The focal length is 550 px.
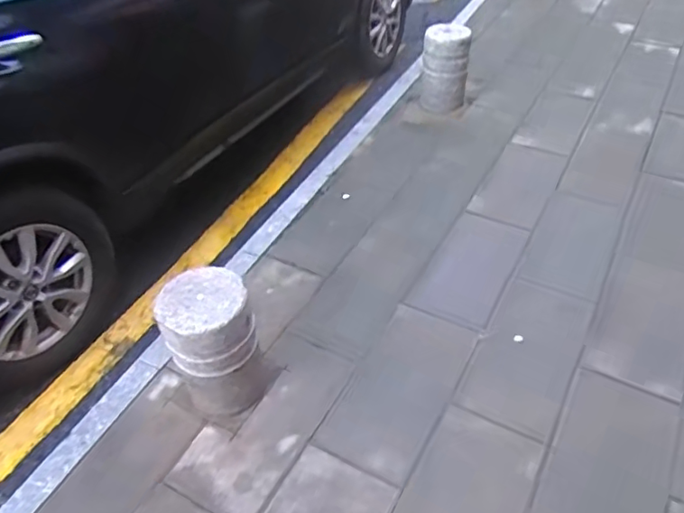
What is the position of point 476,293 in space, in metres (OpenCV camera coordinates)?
(0.483, 0.135, 1.999)

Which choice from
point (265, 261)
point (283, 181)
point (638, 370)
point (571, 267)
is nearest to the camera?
point (638, 370)

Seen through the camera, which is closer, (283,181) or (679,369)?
(679,369)

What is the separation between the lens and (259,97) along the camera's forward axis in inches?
106.23

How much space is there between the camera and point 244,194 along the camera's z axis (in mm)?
2831

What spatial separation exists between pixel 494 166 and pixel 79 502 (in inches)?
82.42

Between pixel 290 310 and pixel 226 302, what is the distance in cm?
50.6

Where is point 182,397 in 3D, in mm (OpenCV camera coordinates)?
(-495, 439, 1724)

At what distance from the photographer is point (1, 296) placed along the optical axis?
68.63 inches

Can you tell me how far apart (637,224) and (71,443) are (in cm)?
213.7

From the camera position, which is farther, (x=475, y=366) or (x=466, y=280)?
(x=466, y=280)

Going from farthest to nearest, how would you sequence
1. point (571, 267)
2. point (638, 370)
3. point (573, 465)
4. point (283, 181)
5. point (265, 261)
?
1. point (283, 181)
2. point (265, 261)
3. point (571, 267)
4. point (638, 370)
5. point (573, 465)

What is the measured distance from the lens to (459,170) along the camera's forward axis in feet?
8.406

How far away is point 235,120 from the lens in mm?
2551

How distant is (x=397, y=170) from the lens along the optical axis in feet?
8.456

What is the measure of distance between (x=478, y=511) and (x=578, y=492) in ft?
0.891

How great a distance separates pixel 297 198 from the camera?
8.129 ft

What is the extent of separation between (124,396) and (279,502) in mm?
621

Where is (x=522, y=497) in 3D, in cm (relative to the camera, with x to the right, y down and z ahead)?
(47.4, 63.1, 145.4)

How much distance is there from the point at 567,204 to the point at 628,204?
0.239 m

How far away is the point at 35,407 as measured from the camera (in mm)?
1884

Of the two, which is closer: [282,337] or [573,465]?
[573,465]

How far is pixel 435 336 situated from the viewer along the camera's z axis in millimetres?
1876
